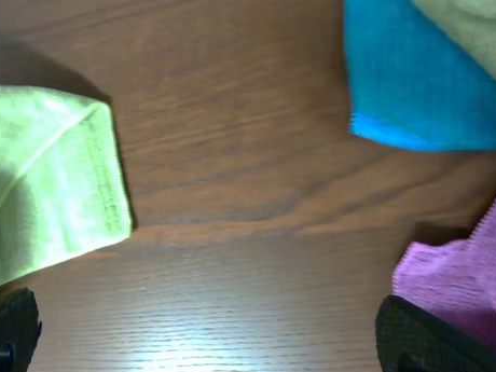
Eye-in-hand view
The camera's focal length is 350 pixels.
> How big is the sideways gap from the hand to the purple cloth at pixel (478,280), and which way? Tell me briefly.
My estimate is 16 centimeters to the right.
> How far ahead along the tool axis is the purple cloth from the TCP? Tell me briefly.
Still 9 centimeters.
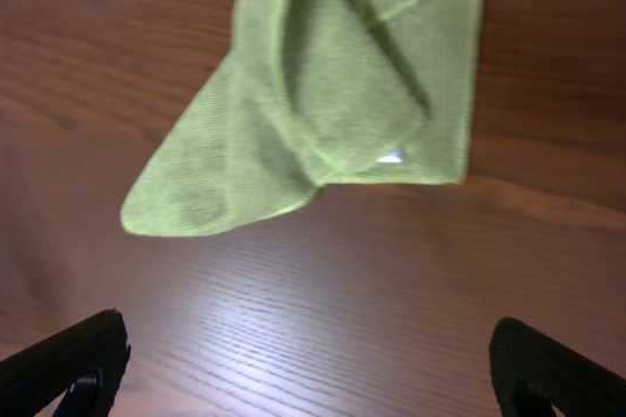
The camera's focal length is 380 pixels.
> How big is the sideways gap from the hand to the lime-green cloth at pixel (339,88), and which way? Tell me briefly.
My estimate is 2 centimeters to the right.
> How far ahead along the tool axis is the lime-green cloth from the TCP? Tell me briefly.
Still 16 centimeters.
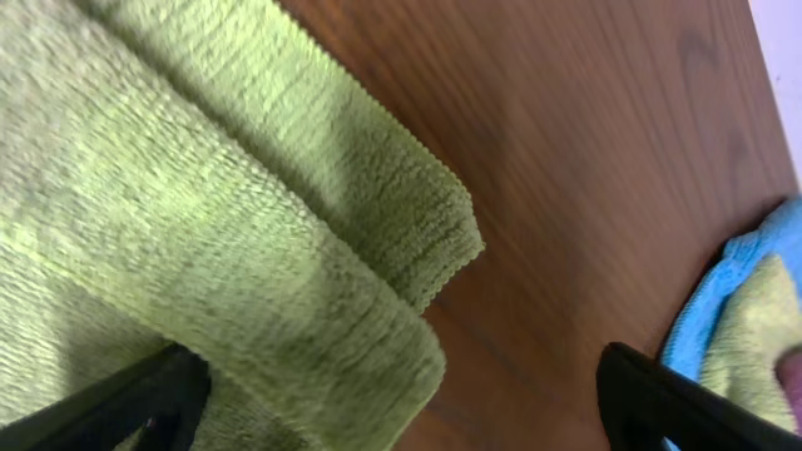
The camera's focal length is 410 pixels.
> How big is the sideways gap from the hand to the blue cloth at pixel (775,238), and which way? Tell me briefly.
My estimate is 26 centimeters to the right.
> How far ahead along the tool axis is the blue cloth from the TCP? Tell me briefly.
Still 18 centimeters.
